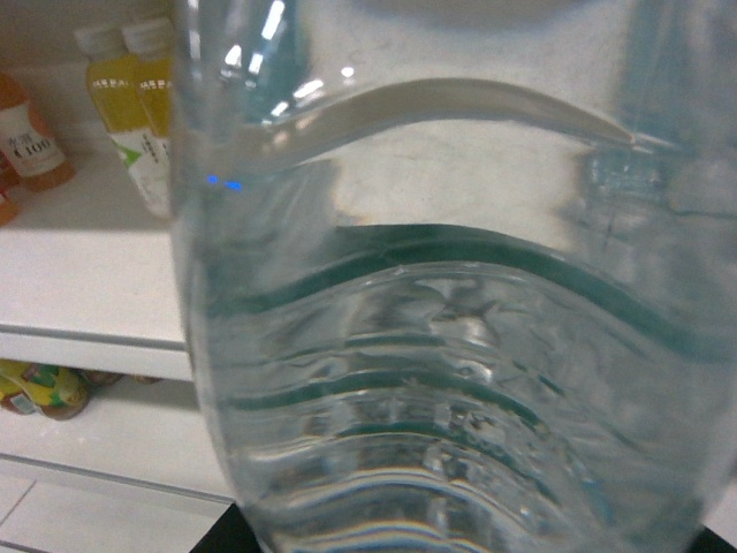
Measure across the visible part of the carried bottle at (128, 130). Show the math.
True size ≈ 17.4 cm
Edges: (97, 27), (155, 215)
Apparent size = √((155 - 97)² + (215 - 27)²) = 197 px
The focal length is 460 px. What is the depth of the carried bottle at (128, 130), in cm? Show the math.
Depth = focal length × true size / apparent size = 460 × 17.4 / 197 = 40.6 cm
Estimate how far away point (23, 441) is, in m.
0.665
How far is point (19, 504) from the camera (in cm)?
63.6
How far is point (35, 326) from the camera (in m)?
0.393
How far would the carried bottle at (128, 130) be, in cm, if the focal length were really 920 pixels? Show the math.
Depth = focal length × true size / apparent size = 920 × 17.4 / 197 = 81.3 cm
